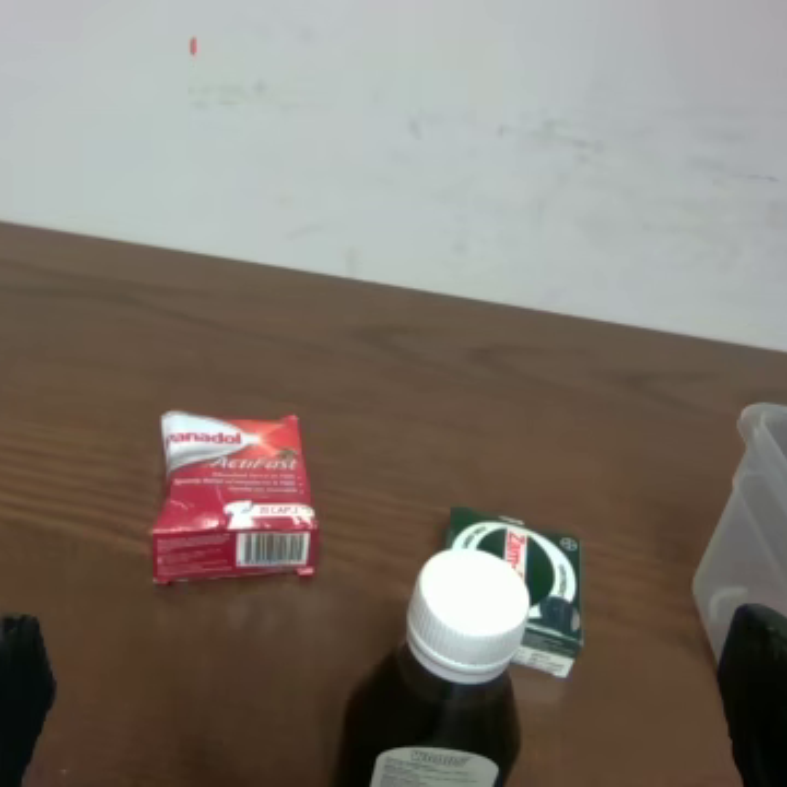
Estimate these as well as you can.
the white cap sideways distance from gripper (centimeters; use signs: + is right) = 2.5
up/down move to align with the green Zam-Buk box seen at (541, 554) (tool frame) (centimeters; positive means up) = -13.2
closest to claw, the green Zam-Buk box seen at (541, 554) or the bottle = bottle
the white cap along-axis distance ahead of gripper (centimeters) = 6.3
